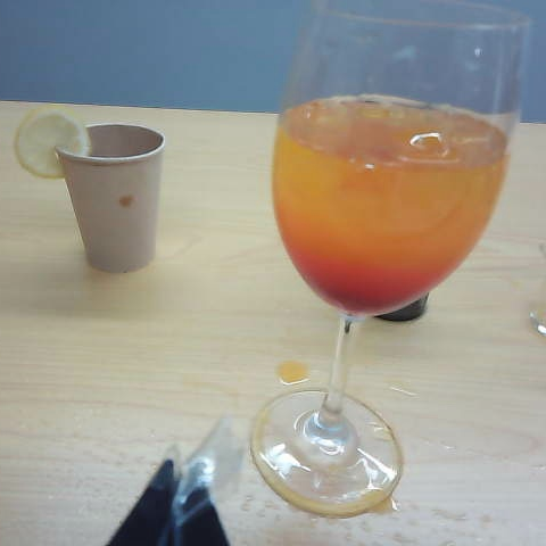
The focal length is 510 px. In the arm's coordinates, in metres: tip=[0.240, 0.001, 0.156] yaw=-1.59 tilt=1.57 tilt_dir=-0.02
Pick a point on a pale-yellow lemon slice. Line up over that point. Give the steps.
Pale-yellow lemon slice: at (50, 141)
Spot straight below the gripper: below the image
Gap right in the image ≈ -0.110 m
Gap up in the image ≈ 0.271 m
Image right, in the arm's axes = (cos(yaw), sin(yaw)) = (cos(-1.59), sin(-1.59)) = (-0.019, -1.000)
Image up, in the arm's axes = (-sin(yaw), cos(yaw)) = (1.000, -0.019)
Move = gap right × image right + gap up × image up = -0.110 × (-0.019, -1.000) + 0.271 × (1.000, -0.019) = (0.273, 0.105) m
Goal = tip + move = (0.240, 0.001) + (0.273, 0.105) = (0.513, 0.106) m
Length of the move = √(0.273² + 0.105²) = 0.292 m
Lined up to begin with (within 0.02 m)? 0.292 ≥ 0.02, so no
